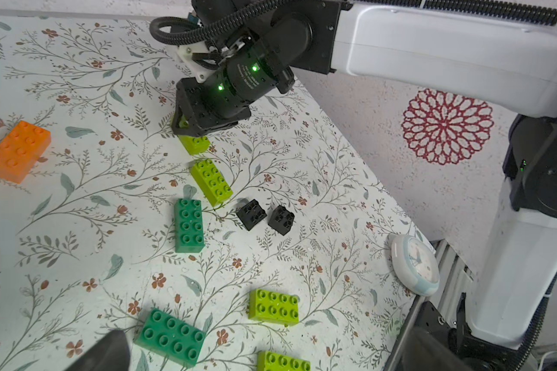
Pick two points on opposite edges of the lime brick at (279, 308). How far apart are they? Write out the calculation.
Actual size ≈ 6.6 cm
Edges: (249, 303), (298, 311)
Size in pixels = √((298 − 249)² + (311 − 303)²) = 50 px
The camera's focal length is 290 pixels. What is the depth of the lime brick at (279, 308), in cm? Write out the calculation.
Depth = focal length × actual size ÷ size in pixels = 290 × 6.6 ÷ 50 = 38.3 cm
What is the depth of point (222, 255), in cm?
39.3
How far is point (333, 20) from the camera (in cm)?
25.5
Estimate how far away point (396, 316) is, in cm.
49.5
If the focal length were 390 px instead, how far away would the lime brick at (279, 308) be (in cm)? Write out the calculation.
Depth = focal length × actual size ÷ size in pixels = 390 × 6.6 ÷ 50 = 51.5 cm
